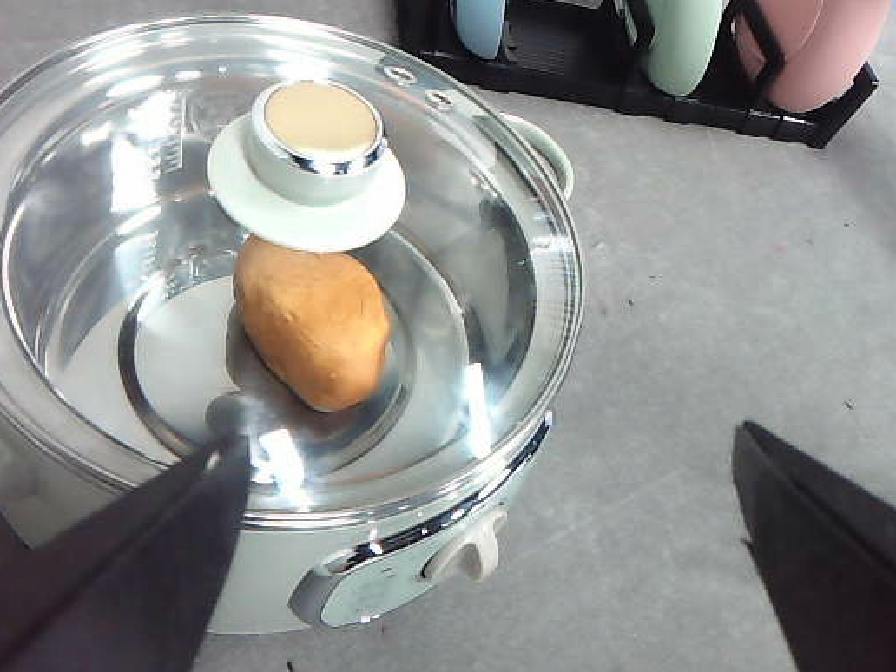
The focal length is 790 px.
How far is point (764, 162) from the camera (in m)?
0.703
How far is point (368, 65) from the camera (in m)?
0.381
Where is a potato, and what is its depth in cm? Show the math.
Location: (313, 311)
Endpoints: (241, 314), (385, 342)
Apparent span = √((385 - 241)² + (342 - 314)²) = 147 px
Physical span ≈ 6.6 cm
Distance from the camera = focal length · physical span / apparent span = 790 · 6.6 / 147 = 35.5 cm
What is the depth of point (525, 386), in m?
0.314
